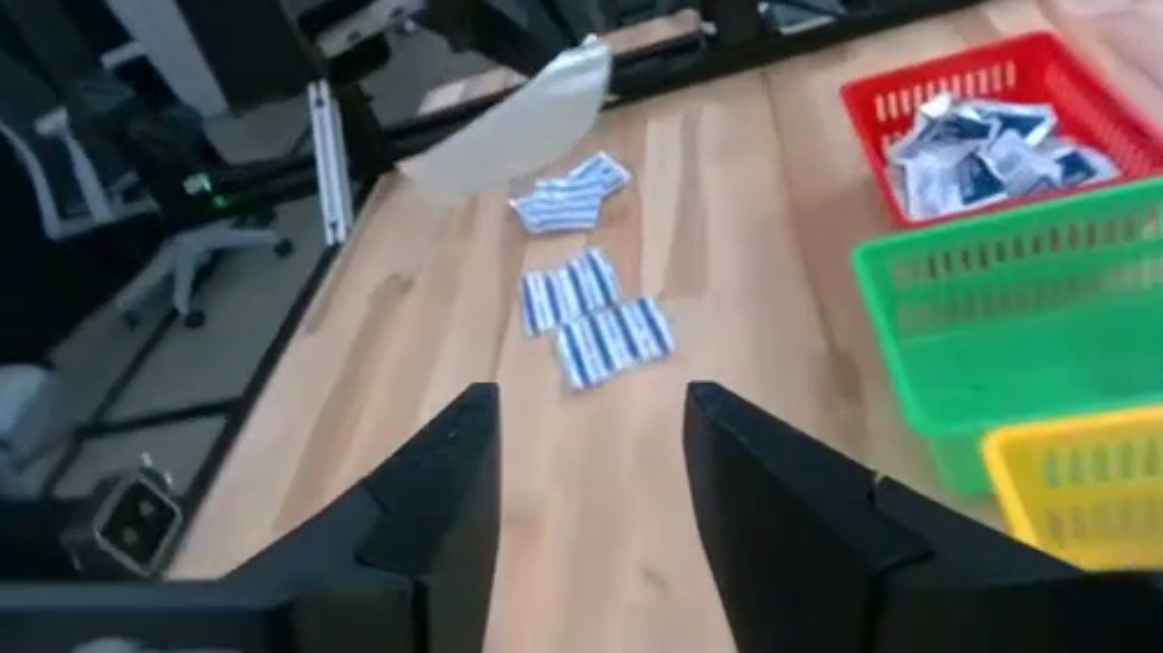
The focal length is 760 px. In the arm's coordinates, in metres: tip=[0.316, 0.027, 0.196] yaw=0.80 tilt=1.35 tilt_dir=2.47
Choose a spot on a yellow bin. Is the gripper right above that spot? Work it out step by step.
Yellow bin: pixel (1138, 486)
Where the gripper would land: below the picture
Error right in the picture ≈ 0.127 m
Error up in the picture ≈ 0.089 m
Picture right, in the arm's axes = (cos(yaw), sin(yaw)) = (cos(0.80), sin(0.80)) = (0.697, 0.717)
Picture up, in the arm's axes = (-sin(yaw), cos(yaw)) = (-0.717, 0.697)
Move = error right * picture right + error up * picture up = 0.127 * (0.697, 0.717) + 0.089 * (-0.717, 0.697) = (0.025, 0.153) m
Target = tip + move = (0.316, 0.027) + (0.025, 0.153) = (0.341, 0.180) m
Length of the move = sqrt(0.025^2 + 0.153^2) = 0.155 m
Lined up (within 0.02 m)? 0.155 >= 0.02, so no
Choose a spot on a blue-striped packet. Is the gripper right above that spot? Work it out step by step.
Blue-striped packet: pixel (616, 341)
Where the gripper would land: below the picture
Error right in the picture ≈ -0.045 m
Error up in the picture ≈ 0.266 m
Picture right, in the arm's axes = (cos(yaw), sin(yaw)) = (cos(0.80), sin(0.80)) = (0.697, 0.717)
Picture up, in the arm's axes = (-sin(yaw), cos(yaw)) = (-0.717, 0.697)
Move = error right * picture right + error up * picture up = -0.045 * (0.697, 0.717) + 0.266 * (-0.717, 0.697) = (-0.222, 0.153) m
Target = tip + move = (0.316, 0.027) + (-0.222, 0.153) = (0.094, 0.180) m
Length of the move = sqrt((-0.222)^2 + 0.153^2) = 0.270 m
Lined up (within 0.02 m)? 0.270 >= 0.02, so no
